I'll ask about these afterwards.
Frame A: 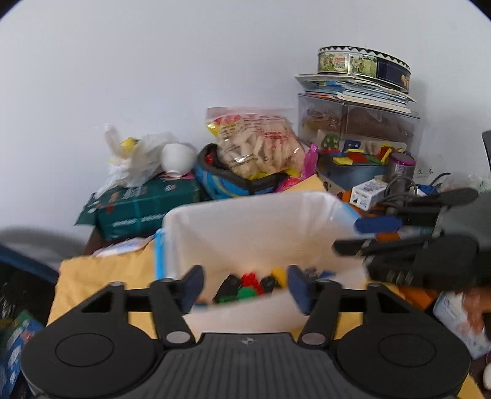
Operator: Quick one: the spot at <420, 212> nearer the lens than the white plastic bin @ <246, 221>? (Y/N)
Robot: Y
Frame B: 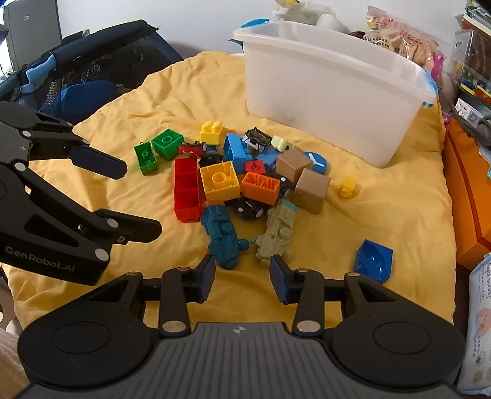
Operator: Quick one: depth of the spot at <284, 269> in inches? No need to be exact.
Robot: 4 in
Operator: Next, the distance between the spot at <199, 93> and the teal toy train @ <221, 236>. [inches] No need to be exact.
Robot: 12 in
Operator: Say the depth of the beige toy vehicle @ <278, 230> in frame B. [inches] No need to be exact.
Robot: 7 in
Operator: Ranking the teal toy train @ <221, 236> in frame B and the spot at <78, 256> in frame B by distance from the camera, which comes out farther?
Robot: The teal toy train @ <221, 236> in frame B
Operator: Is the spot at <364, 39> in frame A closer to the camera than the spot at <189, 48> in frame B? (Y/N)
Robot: Y
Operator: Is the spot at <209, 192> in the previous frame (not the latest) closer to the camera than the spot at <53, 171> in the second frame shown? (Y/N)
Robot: N
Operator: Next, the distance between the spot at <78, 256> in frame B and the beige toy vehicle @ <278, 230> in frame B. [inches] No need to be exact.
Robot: 6 in
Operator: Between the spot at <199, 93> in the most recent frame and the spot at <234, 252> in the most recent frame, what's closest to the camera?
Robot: The spot at <234, 252> in the most recent frame
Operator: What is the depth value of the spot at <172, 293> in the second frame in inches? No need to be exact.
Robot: 3 in
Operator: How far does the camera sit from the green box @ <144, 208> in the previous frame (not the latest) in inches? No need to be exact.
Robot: 19 in
